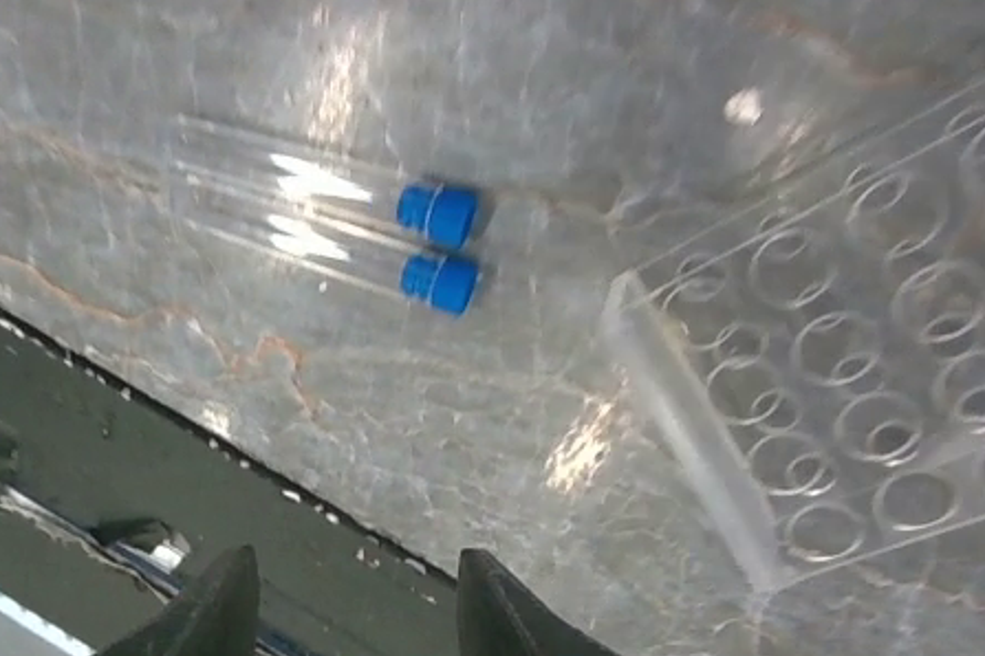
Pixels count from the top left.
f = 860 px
In the pointing direction, the distance still to close between the jaws and the blue cap at pixel column 439, row 278 is 8.8 cm.
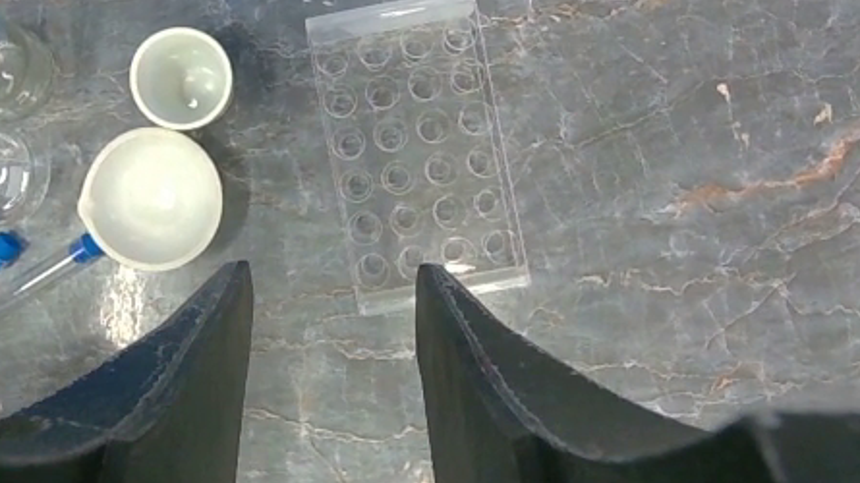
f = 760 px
In the pointing direction, the distance still to close between the jaws and the blue cap at pixel column 4, row 250 is 12.7 cm.
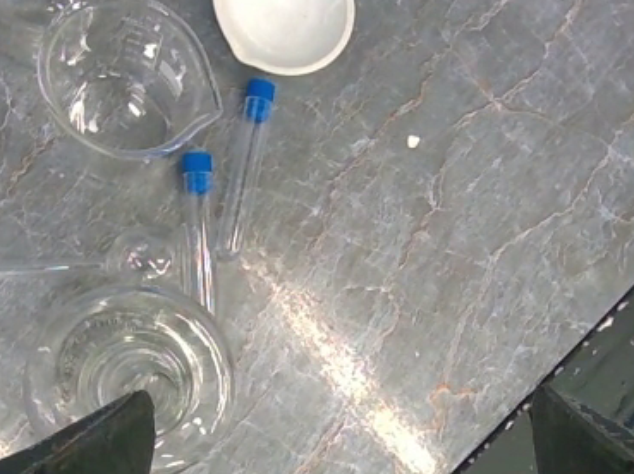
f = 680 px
In the pointing direction, the distance still to close between the jaws and the blue cap at pixel column 262, row 91 is 19.7 cm.
